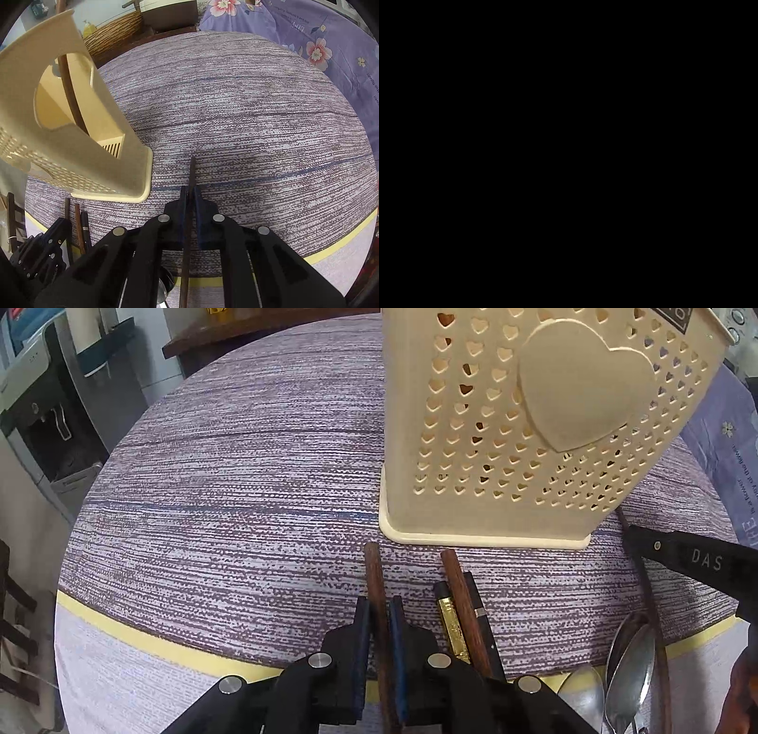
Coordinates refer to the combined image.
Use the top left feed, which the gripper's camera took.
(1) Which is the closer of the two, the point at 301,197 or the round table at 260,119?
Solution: The point at 301,197.
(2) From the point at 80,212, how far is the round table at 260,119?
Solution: 251 mm.
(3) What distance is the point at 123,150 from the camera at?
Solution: 102 mm.
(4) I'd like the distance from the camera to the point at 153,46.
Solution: 336 mm.
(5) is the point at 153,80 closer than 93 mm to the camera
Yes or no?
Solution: No.
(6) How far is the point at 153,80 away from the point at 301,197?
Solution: 270 mm.
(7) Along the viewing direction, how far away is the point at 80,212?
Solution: 136 mm.
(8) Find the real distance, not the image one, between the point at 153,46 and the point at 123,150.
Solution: 394 mm.
